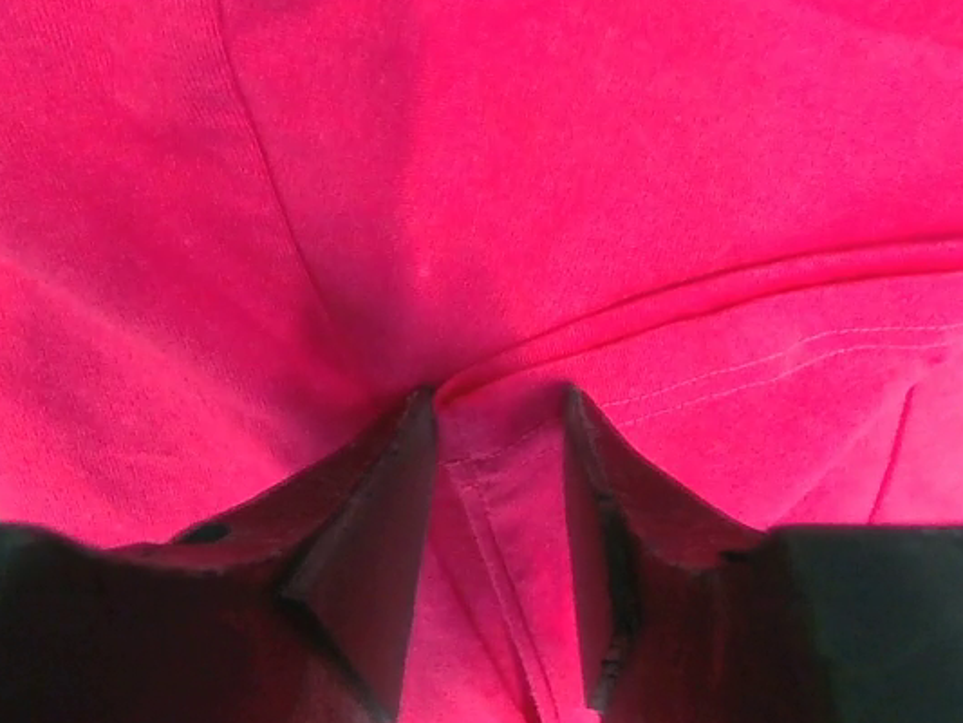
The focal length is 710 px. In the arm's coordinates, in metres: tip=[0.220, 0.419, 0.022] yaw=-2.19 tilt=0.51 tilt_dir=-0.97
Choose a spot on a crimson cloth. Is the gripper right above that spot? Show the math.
Crimson cloth: at (721, 156)
Where the gripper would land: (496, 404)
Offset right in the image ≈ 0.041 m
Offset up in the image ≈ 0.051 m
Image right, in the arm's axes = (cos(yaw), sin(yaw)) = (cos(-2.19), sin(-2.19)) = (-0.580, -0.814)
Image up, in the arm's axes = (-sin(yaw), cos(yaw)) = (0.814, -0.580)
Move = offset right · image right + offset up · image up = 0.041 · (-0.580, -0.814) + 0.051 · (0.814, -0.580) = (0.018, -0.063) m
Target = tip + move = (0.220, 0.419) + (0.018, -0.063) = (0.238, 0.356) m
Length of the move = √(0.018² + (-0.063)²) = 0.066 m
Lined up (within 0.02 m)? 0.066 ≥ 0.02, so no
